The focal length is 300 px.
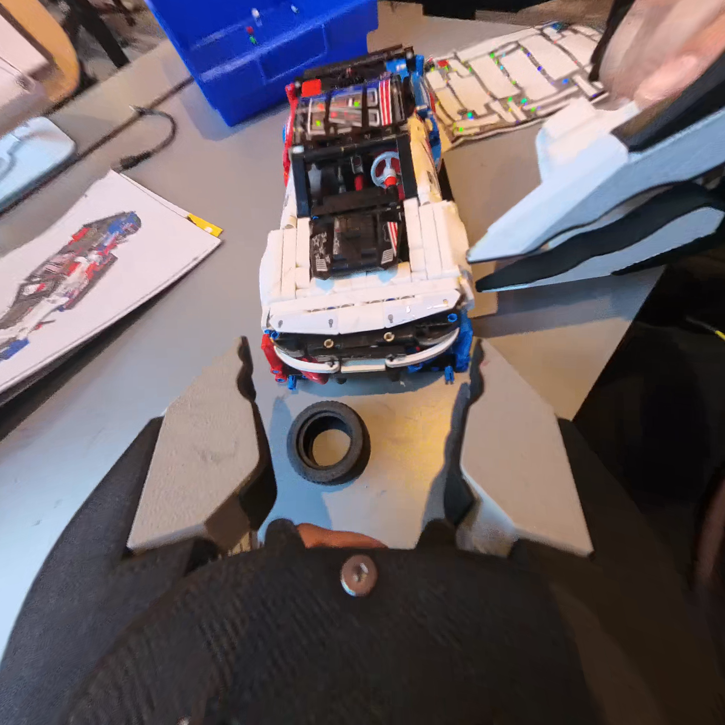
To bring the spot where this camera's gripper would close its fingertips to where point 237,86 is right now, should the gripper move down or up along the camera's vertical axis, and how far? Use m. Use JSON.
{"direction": "up", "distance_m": 0.270}

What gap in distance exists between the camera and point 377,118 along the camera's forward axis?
188 millimetres

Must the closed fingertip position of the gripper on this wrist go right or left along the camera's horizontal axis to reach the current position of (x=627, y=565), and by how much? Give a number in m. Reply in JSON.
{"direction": "right", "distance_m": 0.048}

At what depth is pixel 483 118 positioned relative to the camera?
27.5 cm

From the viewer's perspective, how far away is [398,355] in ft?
0.54

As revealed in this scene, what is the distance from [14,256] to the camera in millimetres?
303

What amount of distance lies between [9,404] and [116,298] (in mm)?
110

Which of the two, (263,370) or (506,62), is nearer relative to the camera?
(263,370)

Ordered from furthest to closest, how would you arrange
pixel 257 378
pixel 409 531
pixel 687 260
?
pixel 687 260 → pixel 257 378 → pixel 409 531

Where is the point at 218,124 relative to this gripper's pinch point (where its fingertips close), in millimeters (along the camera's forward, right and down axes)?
(206, -169, -265)

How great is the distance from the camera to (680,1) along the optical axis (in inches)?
4.67

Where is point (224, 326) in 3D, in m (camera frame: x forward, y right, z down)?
(0.230, -0.104, -0.027)

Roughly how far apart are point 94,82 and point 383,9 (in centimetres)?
187.6

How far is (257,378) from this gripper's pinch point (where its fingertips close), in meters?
0.09

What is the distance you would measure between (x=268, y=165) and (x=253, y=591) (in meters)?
0.36

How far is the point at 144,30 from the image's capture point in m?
2.42

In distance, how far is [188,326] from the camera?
0.24 m

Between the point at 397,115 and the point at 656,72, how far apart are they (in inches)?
4.79

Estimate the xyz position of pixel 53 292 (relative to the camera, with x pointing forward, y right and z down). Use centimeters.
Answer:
(27.2, -27.6, -6.2)

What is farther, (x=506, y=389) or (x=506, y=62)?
(x=506, y=62)

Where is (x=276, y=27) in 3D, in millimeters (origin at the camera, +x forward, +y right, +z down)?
(439, -124, -483)

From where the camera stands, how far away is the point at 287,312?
16.4cm

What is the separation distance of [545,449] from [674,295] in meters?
0.54

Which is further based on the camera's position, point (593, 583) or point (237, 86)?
point (237, 86)

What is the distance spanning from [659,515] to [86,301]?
0.48 m

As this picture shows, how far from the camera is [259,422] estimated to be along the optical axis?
3.41 inches

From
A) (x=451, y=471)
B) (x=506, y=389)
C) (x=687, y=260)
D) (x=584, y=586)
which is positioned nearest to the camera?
(x=584, y=586)
